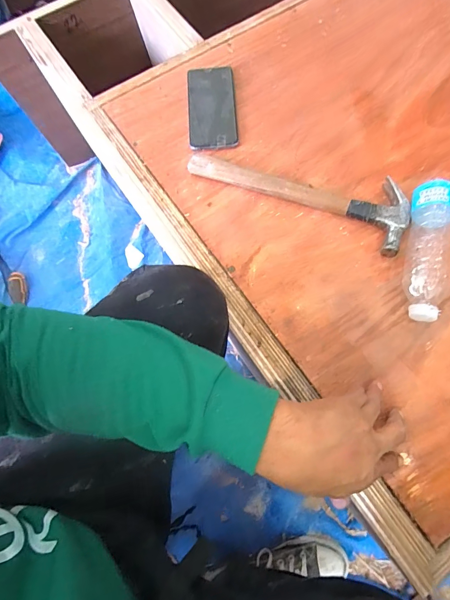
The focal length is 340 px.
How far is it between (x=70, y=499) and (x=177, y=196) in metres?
0.393

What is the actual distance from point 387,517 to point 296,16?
2.531ft

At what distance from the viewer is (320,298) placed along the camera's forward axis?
1.416 ft

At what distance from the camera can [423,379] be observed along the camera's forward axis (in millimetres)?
380

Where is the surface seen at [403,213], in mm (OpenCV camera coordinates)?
(239, -113, 433)

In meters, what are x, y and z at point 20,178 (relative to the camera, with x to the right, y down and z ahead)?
(-0.519, -0.309, 0.985)

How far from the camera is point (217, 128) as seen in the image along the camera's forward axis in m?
0.526

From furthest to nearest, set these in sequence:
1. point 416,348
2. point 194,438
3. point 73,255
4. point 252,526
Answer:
point 73,255 > point 252,526 > point 416,348 > point 194,438

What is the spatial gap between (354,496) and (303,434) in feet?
0.577

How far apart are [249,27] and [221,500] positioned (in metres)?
0.857

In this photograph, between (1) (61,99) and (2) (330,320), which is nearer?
(2) (330,320)

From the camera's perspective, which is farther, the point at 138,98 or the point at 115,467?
the point at 138,98

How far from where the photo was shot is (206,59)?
0.578 meters

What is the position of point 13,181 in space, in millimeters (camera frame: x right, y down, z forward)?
(-531, -300, 977)

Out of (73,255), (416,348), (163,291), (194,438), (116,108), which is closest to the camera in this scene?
(194,438)

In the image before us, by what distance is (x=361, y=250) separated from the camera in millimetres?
448

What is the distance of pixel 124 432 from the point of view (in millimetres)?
291

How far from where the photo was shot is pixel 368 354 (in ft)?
1.314

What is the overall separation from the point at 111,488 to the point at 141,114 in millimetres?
525

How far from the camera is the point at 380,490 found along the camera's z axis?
35.4 cm

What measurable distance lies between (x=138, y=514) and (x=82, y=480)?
0.287 ft

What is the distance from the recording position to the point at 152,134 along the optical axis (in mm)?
555
